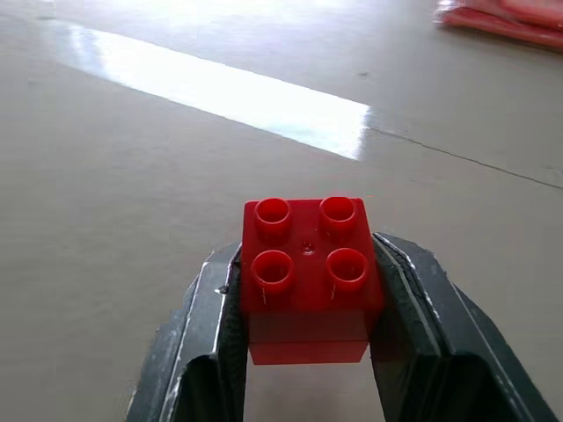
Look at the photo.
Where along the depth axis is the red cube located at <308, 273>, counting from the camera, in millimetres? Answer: 76 mm
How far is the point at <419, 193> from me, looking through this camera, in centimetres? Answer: 16.0 cm
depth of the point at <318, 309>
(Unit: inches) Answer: 2.8 in
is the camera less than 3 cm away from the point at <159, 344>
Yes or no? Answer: No
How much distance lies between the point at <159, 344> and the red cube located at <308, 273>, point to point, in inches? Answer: 1.3 in
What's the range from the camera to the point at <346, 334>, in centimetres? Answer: 7.8 cm
